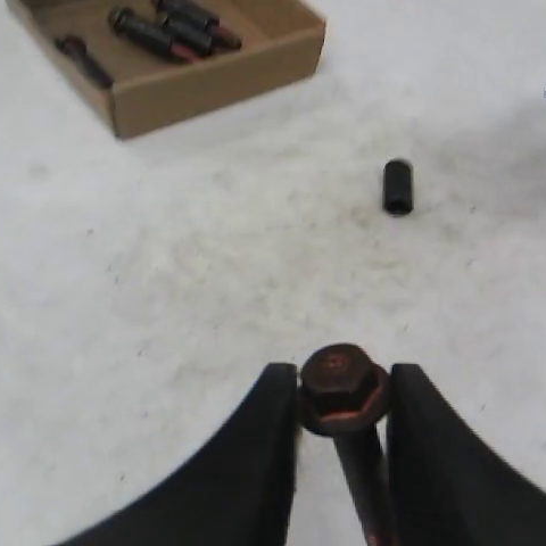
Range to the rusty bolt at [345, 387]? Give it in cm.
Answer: 10.6 centimeters
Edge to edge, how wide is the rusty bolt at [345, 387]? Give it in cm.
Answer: 1.7 centimeters
